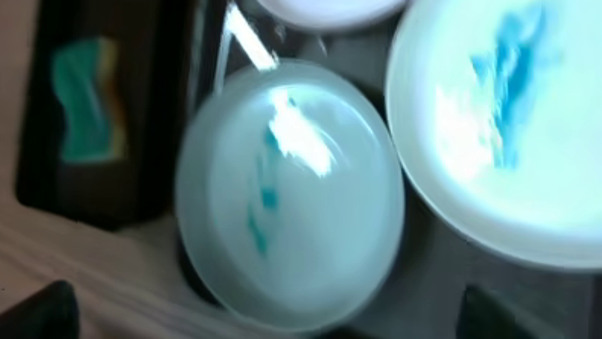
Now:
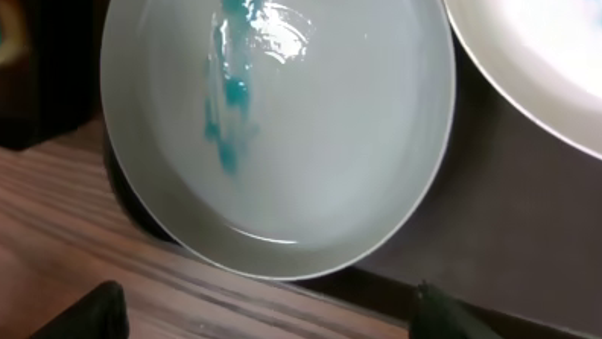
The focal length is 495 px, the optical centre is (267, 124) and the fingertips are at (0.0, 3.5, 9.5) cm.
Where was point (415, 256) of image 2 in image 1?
[388, 320]
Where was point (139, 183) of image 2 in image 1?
[197, 259]
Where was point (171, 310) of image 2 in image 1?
out of view
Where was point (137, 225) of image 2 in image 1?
[194, 294]
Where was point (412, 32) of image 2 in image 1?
[381, 165]
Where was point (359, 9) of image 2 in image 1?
[349, 148]
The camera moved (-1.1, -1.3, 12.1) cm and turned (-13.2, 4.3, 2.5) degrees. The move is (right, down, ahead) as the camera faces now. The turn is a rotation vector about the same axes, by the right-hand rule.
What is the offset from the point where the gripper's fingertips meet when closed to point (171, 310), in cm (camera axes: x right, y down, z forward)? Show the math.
In image 1: out of view, so can't triangulate
Estimated depth: about 30.3 cm
Right of the camera = (x - centre x) * depth / focal length = (171 - 267) * 30.3 / 495 = -5.9 cm
Down from the camera = (y - centre y) * depth / focal length = (310 - 124) * 30.3 / 495 = 11.4 cm
From the fingertips = (right, down, depth) - fingertips = (-5.9, 11.4, 30.3) - (0.0, 3.5, 9.5) = (-5.9, 7.9, 20.8) cm
Would the fingertips close on that exact spot? no
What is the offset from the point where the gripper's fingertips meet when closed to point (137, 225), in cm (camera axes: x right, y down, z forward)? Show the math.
In image 1: (194, 294)
Lens distortion: small
Corrected for the turn = (194, 294) rotated by (13.2, -4.3, -2.5) degrees = (165, 179)
Parallax in y = 179 - 225 = -46 px
Pixels from centre = 179 - 124 = 55 px
Depth = (focal length * move down - pixels from centre * move ahead) / parallax = (495 * (-1.3) - 55 * 12.1) / (-46) = (-643.5 - 665.5) / (-46) = -1309 / (-46) = 28.5 cm
Right of the camera = (x - centre x) * depth / focal length = (137 - 267) * 28.5 / 495 = -7.5 cm
Down from the camera = (y - centre y) * depth / focal length = (225 - 124) * 28.5 / 495 = 5.8 cm
From the fingertips = (right, down, depth) - fingertips = (-7.5, 5.8, 28.5) - (0.0, 3.5, 9.5) = (-7.5, 2.3, 19.0) cm
Would the fingertips close on that exact spot? no
